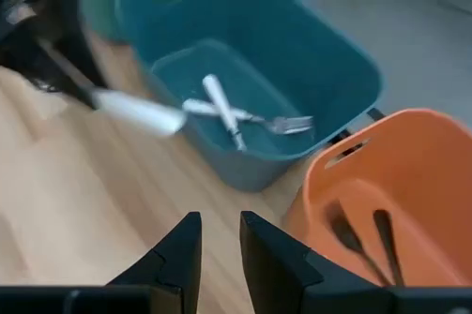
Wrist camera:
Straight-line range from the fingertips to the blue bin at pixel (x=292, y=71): 34.6 centimetres.
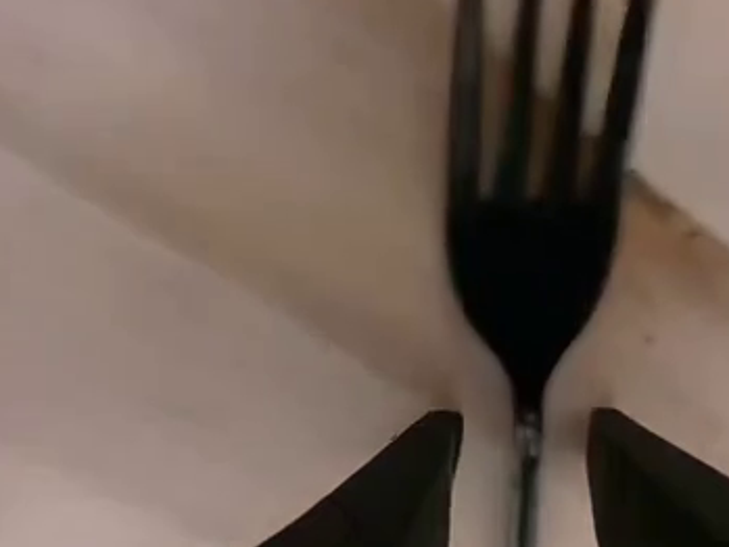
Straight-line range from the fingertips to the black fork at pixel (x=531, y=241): 3.5 centimetres.
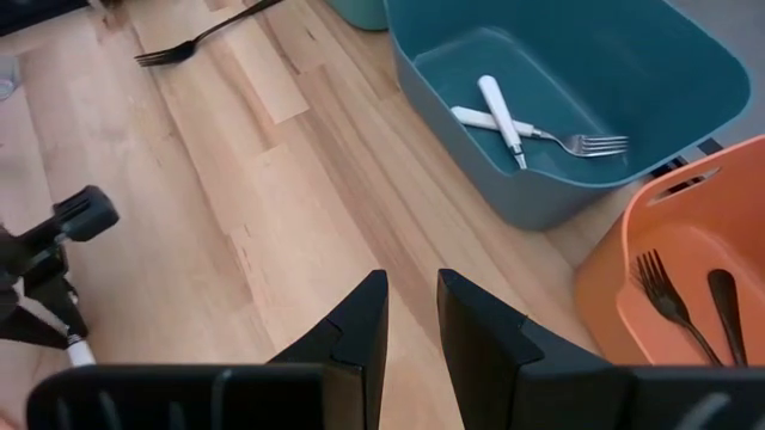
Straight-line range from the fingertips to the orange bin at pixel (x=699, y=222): 35.6 centimetres.
